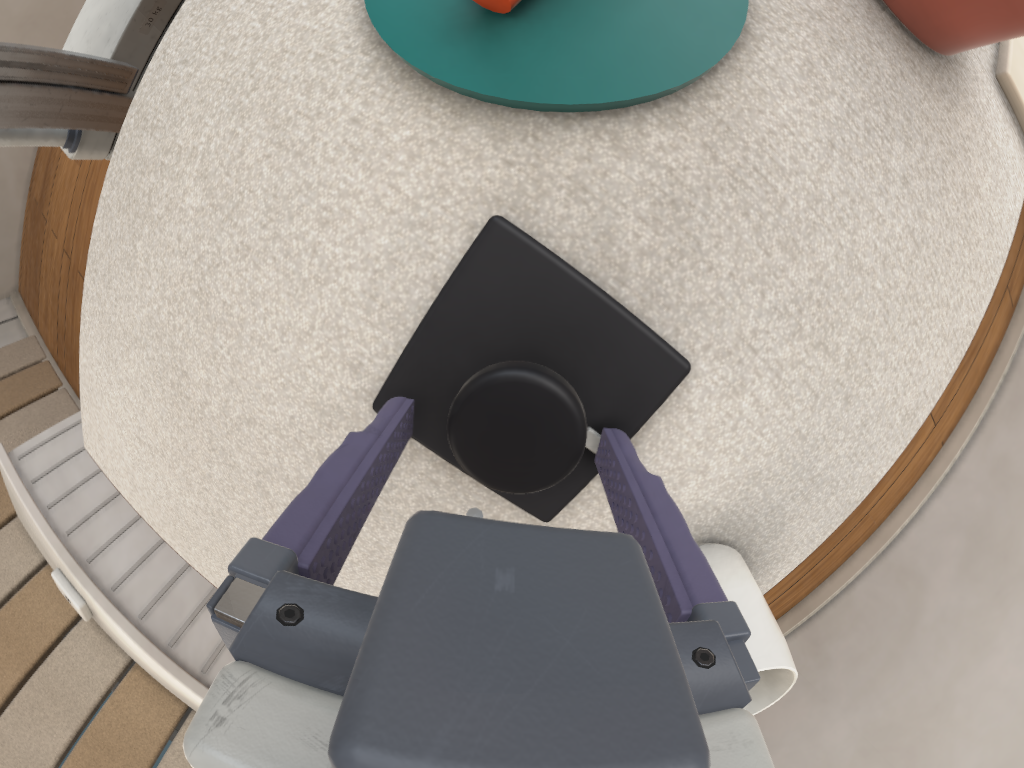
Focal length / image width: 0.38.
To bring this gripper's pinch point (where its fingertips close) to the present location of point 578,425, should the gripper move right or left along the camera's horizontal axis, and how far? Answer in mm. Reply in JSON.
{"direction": "right", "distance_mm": 24}

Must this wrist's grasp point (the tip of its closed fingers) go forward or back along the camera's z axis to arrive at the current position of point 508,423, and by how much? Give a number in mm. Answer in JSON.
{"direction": "back", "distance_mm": 40}

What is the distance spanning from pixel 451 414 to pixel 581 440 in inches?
1.73

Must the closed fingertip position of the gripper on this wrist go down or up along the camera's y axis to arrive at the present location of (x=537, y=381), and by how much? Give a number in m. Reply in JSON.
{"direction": "up", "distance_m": 0.021}

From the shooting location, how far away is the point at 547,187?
0.146 m

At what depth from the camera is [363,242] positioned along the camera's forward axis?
0.160 meters

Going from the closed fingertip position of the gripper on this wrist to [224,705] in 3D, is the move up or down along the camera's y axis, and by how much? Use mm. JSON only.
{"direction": "down", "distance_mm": 21}

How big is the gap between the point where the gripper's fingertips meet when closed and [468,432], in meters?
0.040

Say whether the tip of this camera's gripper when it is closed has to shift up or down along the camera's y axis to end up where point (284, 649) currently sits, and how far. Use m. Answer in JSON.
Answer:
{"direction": "down", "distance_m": 0.018}

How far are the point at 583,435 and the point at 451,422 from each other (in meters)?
0.044

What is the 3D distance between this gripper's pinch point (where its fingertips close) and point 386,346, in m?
0.068

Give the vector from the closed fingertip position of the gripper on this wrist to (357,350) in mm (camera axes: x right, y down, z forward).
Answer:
(-72, -36, 11)

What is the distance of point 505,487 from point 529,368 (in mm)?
44

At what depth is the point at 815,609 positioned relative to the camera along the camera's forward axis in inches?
42.62

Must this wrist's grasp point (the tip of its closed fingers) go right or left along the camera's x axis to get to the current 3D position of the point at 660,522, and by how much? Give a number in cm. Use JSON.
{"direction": "right", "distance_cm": 4.5}

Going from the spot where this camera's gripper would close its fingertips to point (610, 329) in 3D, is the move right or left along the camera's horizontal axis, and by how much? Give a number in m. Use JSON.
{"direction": "right", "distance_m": 0.043}

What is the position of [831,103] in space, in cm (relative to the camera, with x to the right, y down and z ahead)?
(15.6, -13.7, 11.1)

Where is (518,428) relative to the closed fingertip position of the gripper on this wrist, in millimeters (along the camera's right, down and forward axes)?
(4, -6, -40)

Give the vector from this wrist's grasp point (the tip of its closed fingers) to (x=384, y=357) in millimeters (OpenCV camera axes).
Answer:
(-58, -33, 10)

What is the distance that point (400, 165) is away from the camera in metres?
0.147
